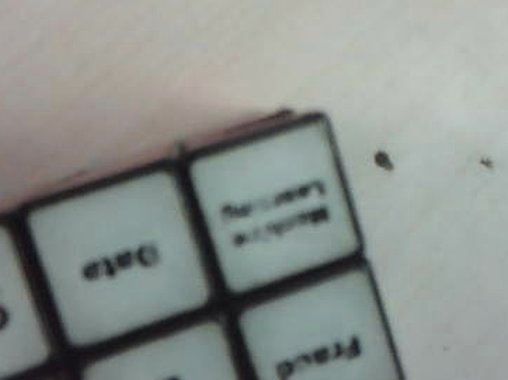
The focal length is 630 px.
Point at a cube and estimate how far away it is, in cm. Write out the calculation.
Pixel: (317, 342)
Edges: (258, 375), (385, 328)
Apparent size = sqrt((385 - 258)^2 + (375 - 328)^2) = 135 px
True size: about 1.7 cm
Depth = focal length * true size / apparent size = 630 * 1.7 / 135 = 7.9 cm
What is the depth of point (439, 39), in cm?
13.8
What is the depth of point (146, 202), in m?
0.074
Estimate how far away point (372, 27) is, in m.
0.136
